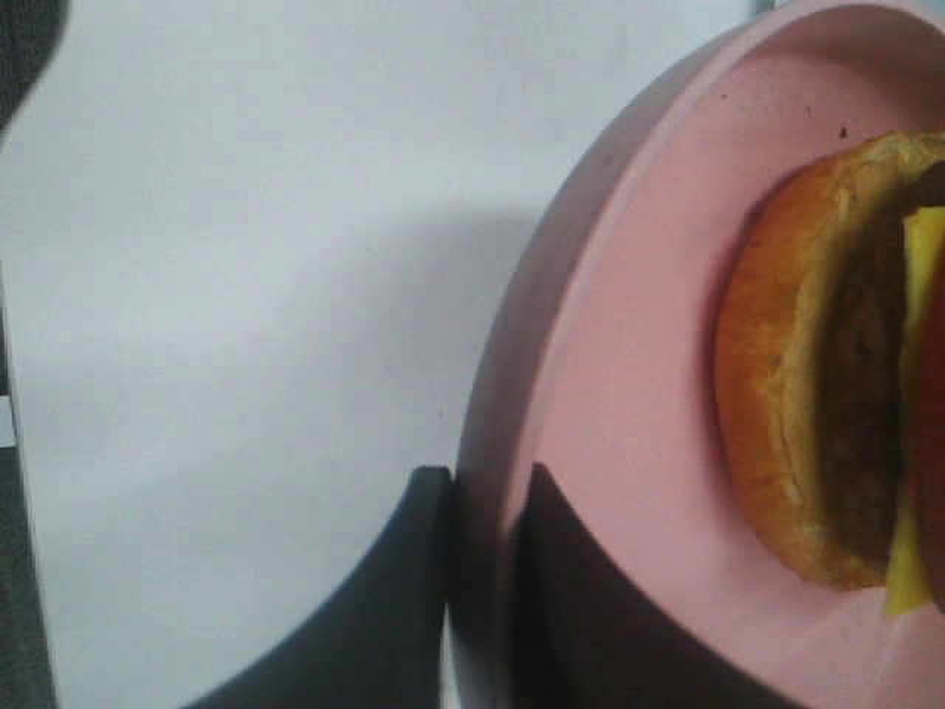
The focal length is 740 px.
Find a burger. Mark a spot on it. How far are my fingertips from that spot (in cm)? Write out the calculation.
Where the fingertips would meet: pixel (473, 516), depth ≈ 12.0 cm
Burger: pixel (796, 399), depth ≈ 14.6 cm
Ahead = object depth - fingertip depth = 14.6 - 12.0 = 2.6 cm
Right of the fingertips ≈ 6.3 cm
Down from the fingertips ≈ -1.7 cm
Straight-line distance = √(ahead² + right² + down²) = √(2.6² + 6.3² + (-1.7)²) = 7.0 cm
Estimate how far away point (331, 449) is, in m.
0.281
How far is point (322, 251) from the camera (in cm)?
26.7
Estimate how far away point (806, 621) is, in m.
0.173
